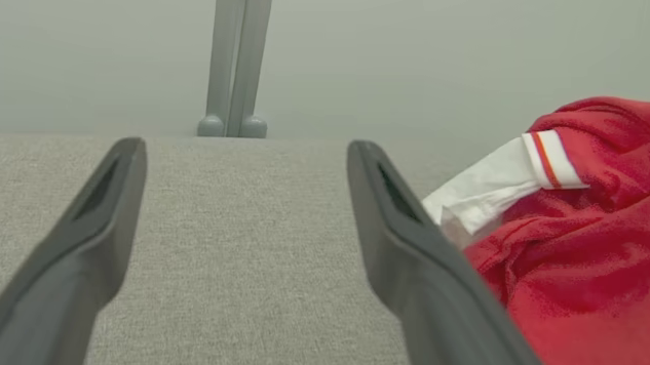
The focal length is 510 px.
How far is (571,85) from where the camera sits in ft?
3.10

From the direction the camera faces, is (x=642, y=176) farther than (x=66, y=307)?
Yes

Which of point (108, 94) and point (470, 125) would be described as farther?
point (470, 125)

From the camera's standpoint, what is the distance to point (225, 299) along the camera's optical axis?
0.899 ft

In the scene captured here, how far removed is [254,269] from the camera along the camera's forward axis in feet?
0.98

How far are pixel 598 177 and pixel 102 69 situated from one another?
0.61 m

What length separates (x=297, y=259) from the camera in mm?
314

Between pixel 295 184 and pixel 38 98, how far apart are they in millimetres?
467

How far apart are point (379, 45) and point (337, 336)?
586 mm

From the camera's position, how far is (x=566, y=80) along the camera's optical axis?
36.80 inches

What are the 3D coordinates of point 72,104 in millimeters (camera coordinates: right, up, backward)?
(-359, 111, -663)

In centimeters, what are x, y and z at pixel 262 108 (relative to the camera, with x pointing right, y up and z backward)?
(-9.6, 11.6, -77.4)

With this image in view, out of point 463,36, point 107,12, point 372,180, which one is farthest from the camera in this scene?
point 463,36

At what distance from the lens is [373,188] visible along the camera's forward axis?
0.10 metres

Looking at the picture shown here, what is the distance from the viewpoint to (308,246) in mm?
327

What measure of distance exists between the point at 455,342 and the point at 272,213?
0.934 feet

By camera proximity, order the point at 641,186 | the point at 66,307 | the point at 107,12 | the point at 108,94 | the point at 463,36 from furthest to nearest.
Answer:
the point at 463,36, the point at 108,94, the point at 107,12, the point at 641,186, the point at 66,307

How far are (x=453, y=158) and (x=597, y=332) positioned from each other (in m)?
0.28

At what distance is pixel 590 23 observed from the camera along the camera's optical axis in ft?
2.89

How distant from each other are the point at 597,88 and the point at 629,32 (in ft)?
0.34

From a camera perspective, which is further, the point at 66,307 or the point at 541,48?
the point at 541,48

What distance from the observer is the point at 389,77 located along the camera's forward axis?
32.04 inches

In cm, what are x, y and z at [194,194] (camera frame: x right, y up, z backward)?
(-9.2, -0.9, -35.2)
